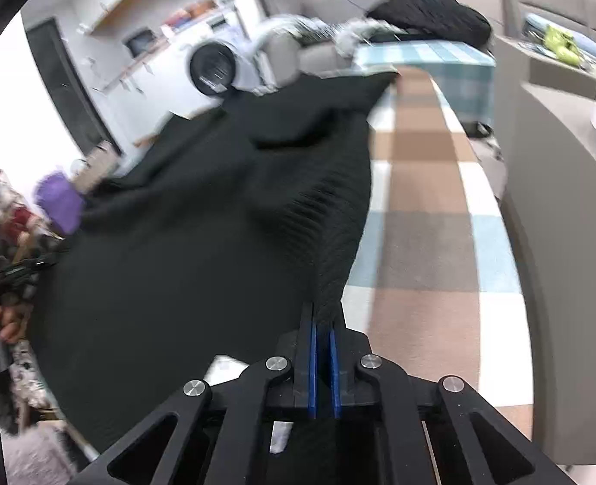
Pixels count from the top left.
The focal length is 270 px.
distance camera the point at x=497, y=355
10.4cm from the camera.
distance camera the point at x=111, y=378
16.1cm from the camera.
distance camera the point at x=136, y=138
271.5cm from the camera.
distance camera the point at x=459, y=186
19.0cm from the camera.
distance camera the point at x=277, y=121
35.1cm from the camera.
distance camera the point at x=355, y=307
15.6cm from the camera.
